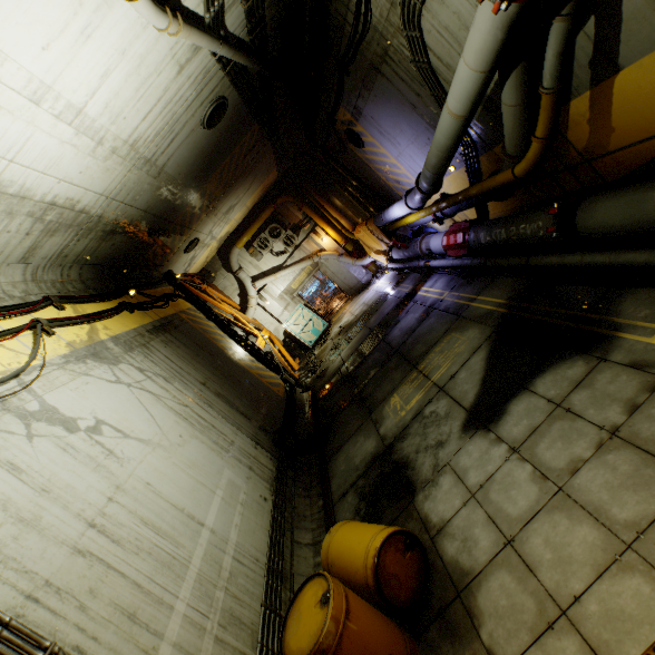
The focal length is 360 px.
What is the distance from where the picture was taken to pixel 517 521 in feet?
12.5

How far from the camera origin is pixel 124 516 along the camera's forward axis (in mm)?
4281

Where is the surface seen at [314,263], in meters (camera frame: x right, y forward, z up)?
(-0.71, 19.35, 3.54)

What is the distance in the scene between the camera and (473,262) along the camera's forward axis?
8.66 metres

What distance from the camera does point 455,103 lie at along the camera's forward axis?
5168mm

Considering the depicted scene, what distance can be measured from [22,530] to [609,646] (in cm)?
497

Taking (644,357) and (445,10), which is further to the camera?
(445,10)

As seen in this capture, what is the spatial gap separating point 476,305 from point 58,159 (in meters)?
7.94

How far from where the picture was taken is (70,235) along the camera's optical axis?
684cm

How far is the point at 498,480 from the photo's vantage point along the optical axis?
433cm

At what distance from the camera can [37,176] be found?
5.09 m

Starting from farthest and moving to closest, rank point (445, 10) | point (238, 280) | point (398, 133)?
point (238, 280)
point (398, 133)
point (445, 10)

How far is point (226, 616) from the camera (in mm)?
4233

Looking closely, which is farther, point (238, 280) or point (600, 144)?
point (238, 280)

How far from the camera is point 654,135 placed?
487 cm

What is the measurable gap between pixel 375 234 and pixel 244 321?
738 centimetres

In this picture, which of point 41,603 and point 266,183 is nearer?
point 41,603

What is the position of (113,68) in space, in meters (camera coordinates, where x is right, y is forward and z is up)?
(-3.00, 4.81, 3.63)

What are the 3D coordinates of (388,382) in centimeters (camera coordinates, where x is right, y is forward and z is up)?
(145, 862, -130)

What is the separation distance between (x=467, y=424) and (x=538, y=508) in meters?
1.73

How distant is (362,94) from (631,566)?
10304 mm

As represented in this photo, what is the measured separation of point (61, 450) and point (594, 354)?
21.8 feet

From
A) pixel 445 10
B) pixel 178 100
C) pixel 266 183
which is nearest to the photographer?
pixel 445 10
